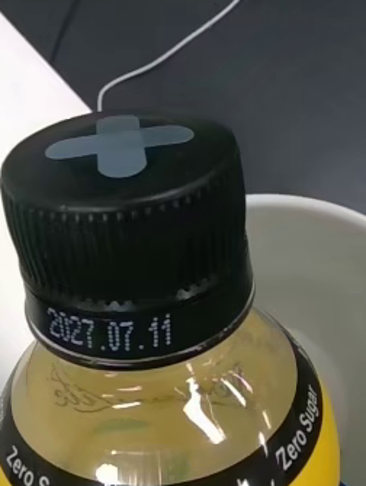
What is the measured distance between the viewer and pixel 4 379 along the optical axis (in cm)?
50.2

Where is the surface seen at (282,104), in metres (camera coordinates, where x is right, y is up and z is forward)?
(0.229, 0.314, 1.362)

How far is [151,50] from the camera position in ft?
4.764

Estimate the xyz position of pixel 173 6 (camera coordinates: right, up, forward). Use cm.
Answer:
(-2.4, 58.1, 148.3)

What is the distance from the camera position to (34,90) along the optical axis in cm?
58.2

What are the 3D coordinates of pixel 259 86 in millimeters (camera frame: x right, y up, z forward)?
(178, 362, 1384)

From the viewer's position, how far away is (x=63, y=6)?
1.529 meters

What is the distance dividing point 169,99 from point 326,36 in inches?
15.65

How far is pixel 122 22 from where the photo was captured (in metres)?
1.489

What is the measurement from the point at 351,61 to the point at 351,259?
3.944 feet

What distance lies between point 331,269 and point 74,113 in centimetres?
34.2

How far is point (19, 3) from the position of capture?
5.093 ft

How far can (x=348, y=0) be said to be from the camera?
1.430 m

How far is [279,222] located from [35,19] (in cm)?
142.4

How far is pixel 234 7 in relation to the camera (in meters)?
1.461

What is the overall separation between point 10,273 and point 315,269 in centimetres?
30.9

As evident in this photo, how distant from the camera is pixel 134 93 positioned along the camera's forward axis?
141.9cm
